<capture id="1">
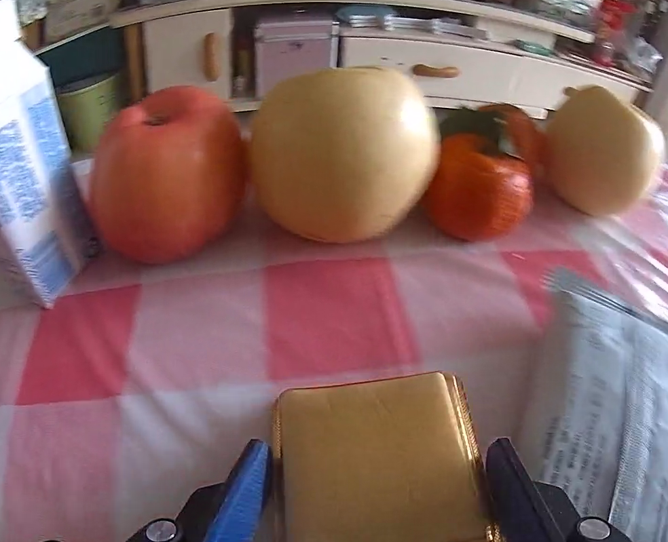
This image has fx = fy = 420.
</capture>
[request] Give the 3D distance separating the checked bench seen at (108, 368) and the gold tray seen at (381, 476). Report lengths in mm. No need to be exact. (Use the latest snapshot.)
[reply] 109 millimetres.
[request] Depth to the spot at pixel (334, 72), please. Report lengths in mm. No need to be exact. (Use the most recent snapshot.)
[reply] 146 millimetres.
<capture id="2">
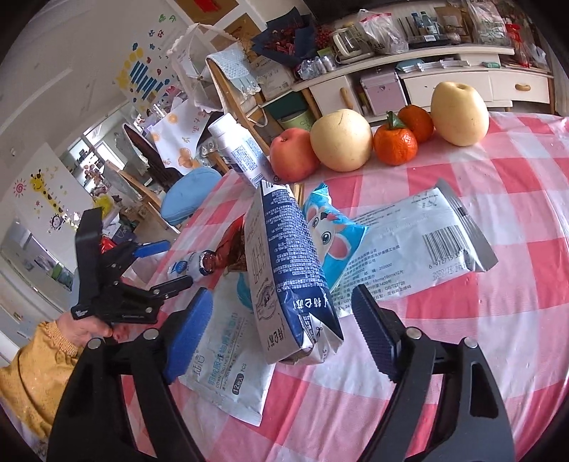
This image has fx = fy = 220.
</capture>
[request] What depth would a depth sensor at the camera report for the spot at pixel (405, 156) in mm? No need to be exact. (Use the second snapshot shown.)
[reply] 203 millimetres.
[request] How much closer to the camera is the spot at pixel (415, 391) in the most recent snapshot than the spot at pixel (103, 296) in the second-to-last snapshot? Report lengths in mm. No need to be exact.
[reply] 125 millimetres.
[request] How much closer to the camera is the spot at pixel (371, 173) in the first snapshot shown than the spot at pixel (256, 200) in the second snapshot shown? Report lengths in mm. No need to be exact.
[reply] 24 millimetres.
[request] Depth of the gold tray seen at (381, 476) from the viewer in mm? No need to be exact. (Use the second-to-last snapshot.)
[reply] 98 millimetres.
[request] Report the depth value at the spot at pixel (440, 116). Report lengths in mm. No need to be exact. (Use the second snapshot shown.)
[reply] 173 millimetres.
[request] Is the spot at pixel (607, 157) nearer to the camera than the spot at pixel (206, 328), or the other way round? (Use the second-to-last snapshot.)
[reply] The spot at pixel (206, 328).
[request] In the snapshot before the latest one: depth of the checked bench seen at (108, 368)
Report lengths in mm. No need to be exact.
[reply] 140 millimetres.
